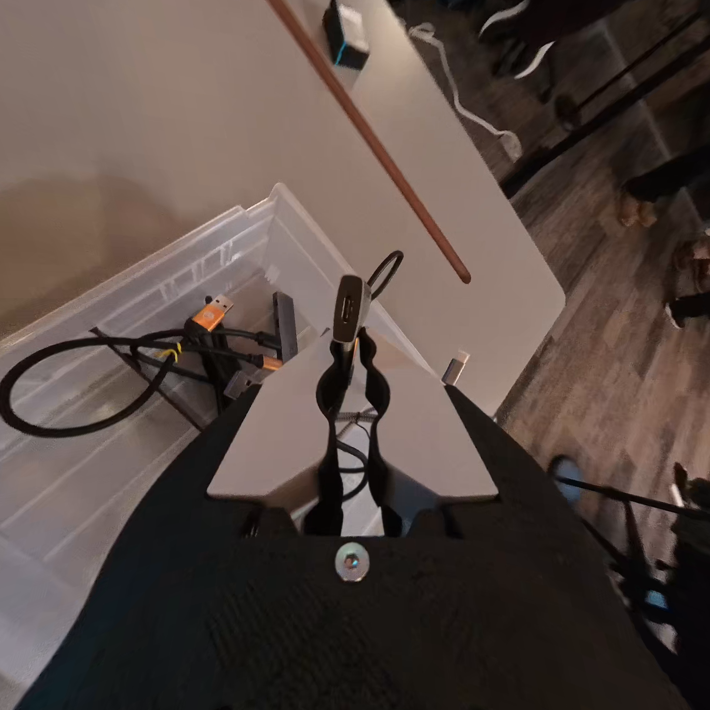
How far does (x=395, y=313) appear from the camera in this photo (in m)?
0.35

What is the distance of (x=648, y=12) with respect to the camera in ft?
7.07

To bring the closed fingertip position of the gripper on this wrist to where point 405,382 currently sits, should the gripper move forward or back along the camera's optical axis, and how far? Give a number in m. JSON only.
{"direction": "back", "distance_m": 0.056}

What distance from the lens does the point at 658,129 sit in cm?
254.0

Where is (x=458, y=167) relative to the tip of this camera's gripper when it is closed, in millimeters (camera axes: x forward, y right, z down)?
(273, 149, -254)

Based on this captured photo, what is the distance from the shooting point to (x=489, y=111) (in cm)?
160.2

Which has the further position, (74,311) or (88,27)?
(88,27)

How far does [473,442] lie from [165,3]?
46.0 centimetres

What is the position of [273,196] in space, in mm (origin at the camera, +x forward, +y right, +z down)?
(206, -56, -109)

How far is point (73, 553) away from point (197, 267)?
0.22 metres

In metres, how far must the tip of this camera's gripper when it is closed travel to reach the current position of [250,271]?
0.17

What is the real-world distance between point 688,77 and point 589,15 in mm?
2022

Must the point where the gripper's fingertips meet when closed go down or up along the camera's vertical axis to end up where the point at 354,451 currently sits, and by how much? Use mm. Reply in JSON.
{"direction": "down", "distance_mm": 108}

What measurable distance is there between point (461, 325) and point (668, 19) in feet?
11.97

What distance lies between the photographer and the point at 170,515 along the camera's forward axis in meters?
0.06

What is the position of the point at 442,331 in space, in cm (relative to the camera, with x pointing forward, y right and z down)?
(37.8, 11.1, -2.9)

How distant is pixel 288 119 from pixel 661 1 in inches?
142.93

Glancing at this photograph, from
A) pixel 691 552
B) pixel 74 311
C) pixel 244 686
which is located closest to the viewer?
pixel 244 686

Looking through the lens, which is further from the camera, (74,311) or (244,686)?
(74,311)

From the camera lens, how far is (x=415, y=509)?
6.8 cm

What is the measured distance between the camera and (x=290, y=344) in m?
0.27

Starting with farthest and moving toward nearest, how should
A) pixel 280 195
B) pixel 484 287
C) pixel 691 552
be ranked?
1. pixel 691 552
2. pixel 484 287
3. pixel 280 195

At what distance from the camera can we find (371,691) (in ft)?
0.12

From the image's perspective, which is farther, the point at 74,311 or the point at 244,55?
the point at 244,55

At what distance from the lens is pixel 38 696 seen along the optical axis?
4.0cm

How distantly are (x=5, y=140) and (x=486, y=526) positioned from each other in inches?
14.99

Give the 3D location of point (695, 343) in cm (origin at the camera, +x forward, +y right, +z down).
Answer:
(234.2, 267.4, -9.2)
